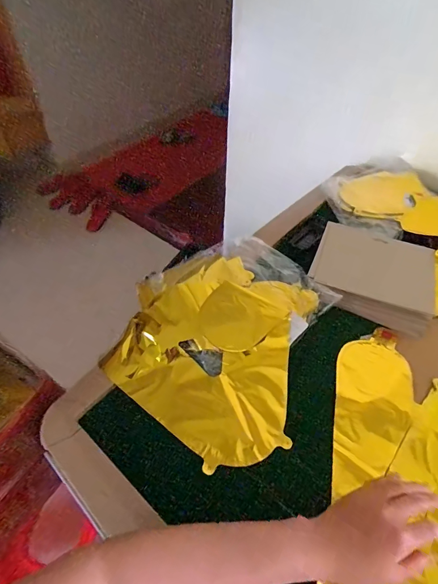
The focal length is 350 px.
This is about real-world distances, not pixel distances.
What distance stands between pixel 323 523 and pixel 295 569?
0.051m

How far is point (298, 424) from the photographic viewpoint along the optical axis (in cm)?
47.7

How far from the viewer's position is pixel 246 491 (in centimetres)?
43.1

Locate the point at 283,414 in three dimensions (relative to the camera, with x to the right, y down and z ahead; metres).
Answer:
(0.089, 0.170, 0.482)

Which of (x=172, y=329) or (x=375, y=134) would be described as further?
(x=375, y=134)

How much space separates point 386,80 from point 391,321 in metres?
0.638

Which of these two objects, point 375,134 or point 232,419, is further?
point 375,134

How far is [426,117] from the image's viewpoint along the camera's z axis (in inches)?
32.70

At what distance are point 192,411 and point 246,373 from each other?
9.8cm

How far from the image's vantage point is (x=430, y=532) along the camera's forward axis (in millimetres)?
339

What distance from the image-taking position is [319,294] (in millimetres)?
580

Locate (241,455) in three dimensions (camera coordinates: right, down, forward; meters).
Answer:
(0.030, 0.211, 0.448)

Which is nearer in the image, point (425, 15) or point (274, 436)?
point (274, 436)

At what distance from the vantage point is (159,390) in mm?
497

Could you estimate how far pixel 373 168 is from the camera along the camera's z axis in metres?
0.892

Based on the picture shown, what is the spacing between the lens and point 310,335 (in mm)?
555

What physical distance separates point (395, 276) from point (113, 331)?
50.4cm

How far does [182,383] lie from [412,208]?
0.617 metres

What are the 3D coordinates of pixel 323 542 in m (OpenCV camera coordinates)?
(0.104, 0.250, 0.347)

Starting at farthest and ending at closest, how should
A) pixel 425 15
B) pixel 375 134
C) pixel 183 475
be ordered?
pixel 375 134 → pixel 425 15 → pixel 183 475

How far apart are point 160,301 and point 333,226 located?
0.362 meters

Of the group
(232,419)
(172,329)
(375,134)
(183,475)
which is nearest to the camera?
(183,475)

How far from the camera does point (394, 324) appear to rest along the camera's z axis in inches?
22.50
